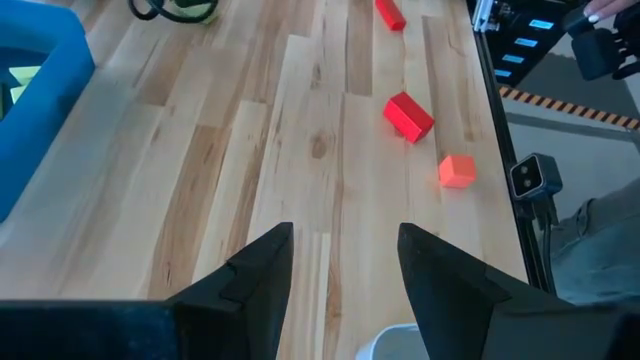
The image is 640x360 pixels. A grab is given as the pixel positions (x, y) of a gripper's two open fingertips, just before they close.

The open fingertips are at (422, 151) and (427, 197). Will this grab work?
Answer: No

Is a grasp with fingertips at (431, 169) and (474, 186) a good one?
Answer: Yes

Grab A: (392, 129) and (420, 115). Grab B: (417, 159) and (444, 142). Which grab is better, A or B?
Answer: A

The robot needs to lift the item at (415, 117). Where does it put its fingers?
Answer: [[383, 100], [427, 145]]

